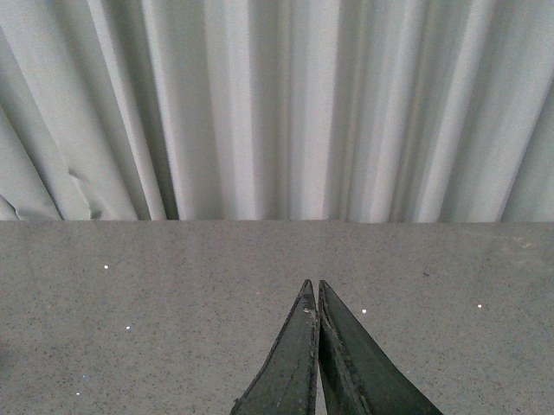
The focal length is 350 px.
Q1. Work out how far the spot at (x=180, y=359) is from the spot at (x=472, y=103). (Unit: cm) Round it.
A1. Around 62 cm.

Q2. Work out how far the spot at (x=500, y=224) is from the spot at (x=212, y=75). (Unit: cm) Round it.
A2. Around 61 cm.

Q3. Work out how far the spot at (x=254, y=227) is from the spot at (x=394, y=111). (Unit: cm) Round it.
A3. Around 32 cm.

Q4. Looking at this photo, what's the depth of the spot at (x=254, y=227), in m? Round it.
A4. Around 0.66 m.

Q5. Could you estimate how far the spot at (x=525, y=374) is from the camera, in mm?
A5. Around 387 mm.

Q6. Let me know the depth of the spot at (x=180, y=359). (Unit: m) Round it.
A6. Around 0.41 m.

